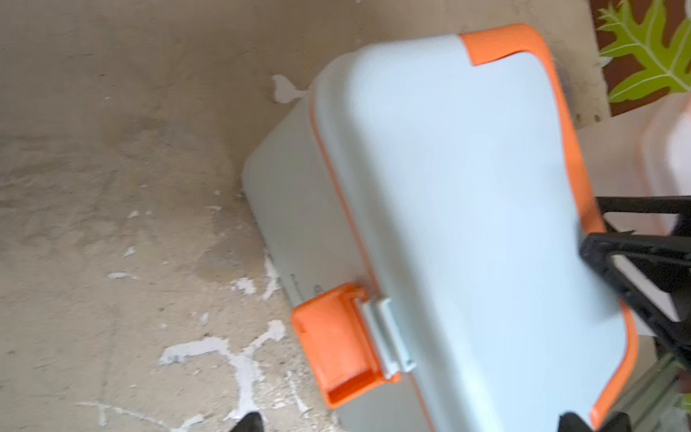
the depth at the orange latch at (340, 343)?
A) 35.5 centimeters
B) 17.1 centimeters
B
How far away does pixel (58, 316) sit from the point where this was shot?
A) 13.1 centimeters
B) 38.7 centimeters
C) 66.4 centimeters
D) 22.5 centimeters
D
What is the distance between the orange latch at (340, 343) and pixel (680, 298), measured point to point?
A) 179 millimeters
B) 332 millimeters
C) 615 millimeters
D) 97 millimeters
A
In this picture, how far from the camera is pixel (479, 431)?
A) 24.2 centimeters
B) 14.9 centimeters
B
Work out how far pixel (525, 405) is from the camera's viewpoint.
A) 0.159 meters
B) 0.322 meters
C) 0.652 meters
A
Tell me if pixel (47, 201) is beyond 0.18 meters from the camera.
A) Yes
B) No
A
